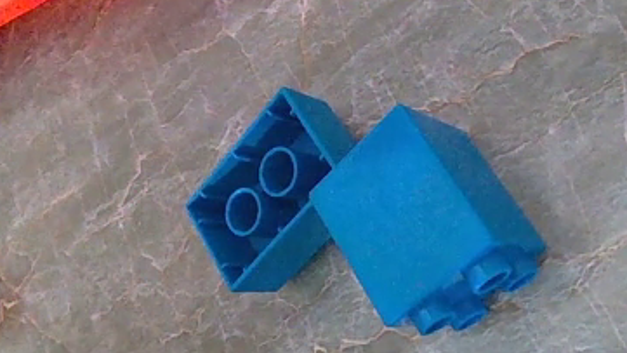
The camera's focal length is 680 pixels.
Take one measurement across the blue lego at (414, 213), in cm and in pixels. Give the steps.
Physical size ≈ 5.0 cm
Opposite edges: (362, 142), (487, 312)
Size in the image = √((487 − 362)² + (312 − 142)²) = 211 px
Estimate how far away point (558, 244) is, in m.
0.160
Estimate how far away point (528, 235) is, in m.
0.155
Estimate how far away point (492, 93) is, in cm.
17.0
